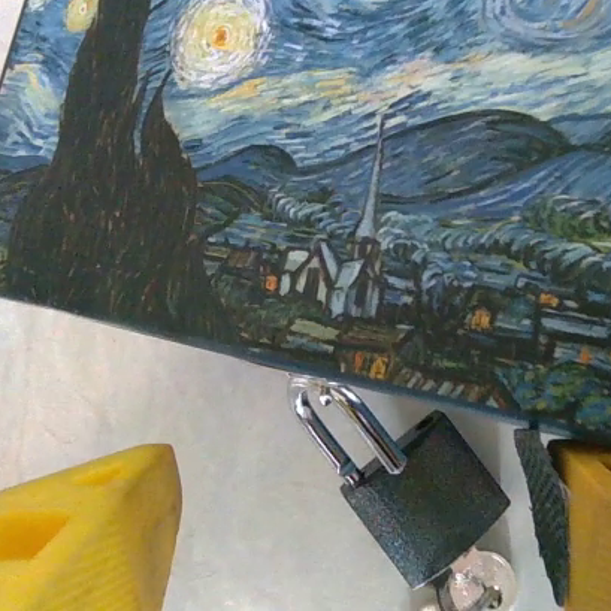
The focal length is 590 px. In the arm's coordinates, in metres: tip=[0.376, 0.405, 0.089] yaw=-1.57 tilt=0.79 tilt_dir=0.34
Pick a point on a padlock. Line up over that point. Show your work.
Padlock: pixel (426, 498)
Going straight down, the gripper lands at: (422, 457)
Offset right in the picture ≈ 0.001 m
Offset up in the picture ≈ -0.008 m
Picture right, in the arm's axes = (cos(yaw), sin(yaw)) = (cos(-1.57), sin(-1.57)) = (0.001, -1.000)
Picture up, in the arm's axes = (-sin(yaw), cos(yaw)) = (1.000, 0.001)
Move = offset right · picture right + offset up · picture up = 0.001 · (0.001, -1.000) + (-0.008) · (1.000, 0.001) = (-0.008, -0.001) m
Goal = tip + move = (0.376, 0.405) + (-0.008, -0.001) = (0.368, 0.404) m
Length of the move = √((-0.008)² + (-0.001)²) = 0.008 m
Lined up to begin with (within 0.02 m)? 0.008 < 0.02, so yes
